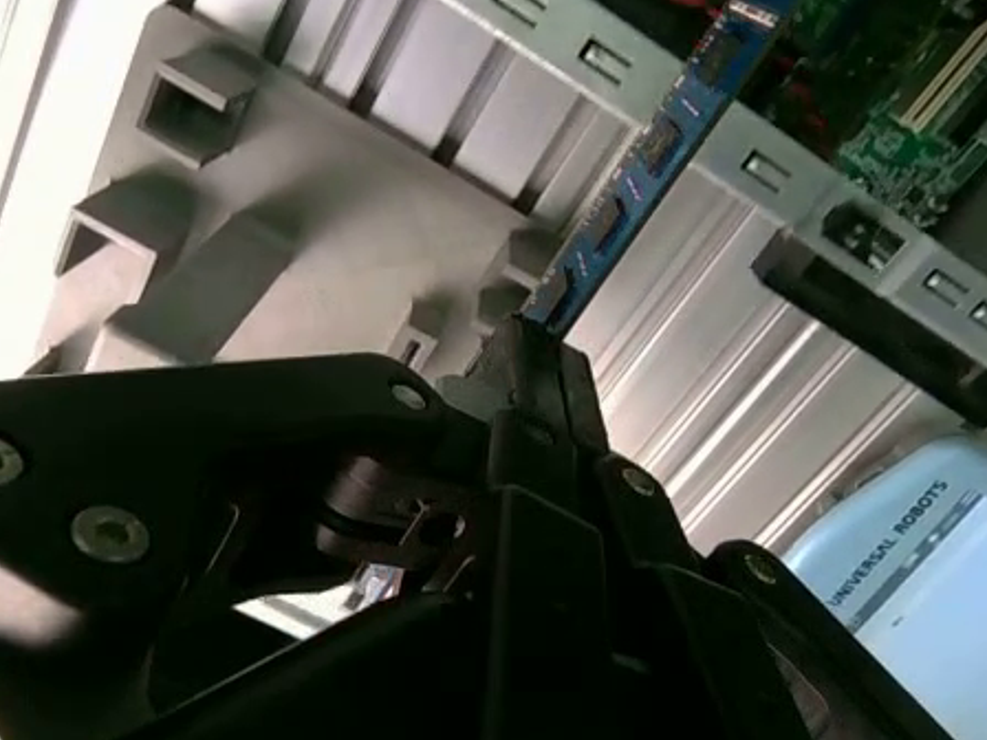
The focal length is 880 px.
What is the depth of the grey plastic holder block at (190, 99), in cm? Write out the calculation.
True size ≈ 3.9 cm
Endpoints: (150, 86), (244, 118)
Apparent size = √((244 − 150)² + (118 − 86)²) = 99 px
Distance from the camera = focal length × true size / apparent size = 880 × 3.9 / 99 = 34.7 cm
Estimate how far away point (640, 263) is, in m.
0.382
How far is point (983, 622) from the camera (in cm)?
43.7
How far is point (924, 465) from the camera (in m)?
0.378
